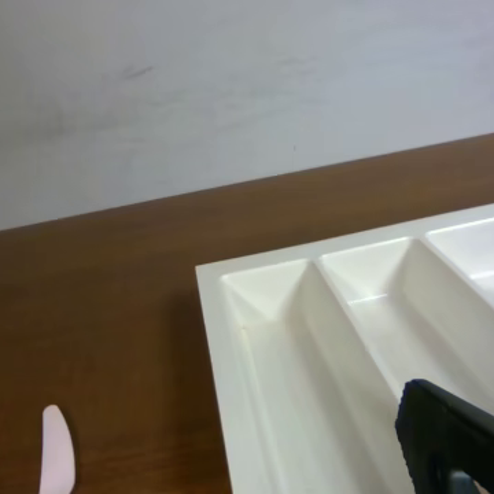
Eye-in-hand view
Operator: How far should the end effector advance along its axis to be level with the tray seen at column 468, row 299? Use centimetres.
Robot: 17
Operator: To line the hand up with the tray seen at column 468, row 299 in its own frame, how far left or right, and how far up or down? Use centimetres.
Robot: right by 18, then down by 8
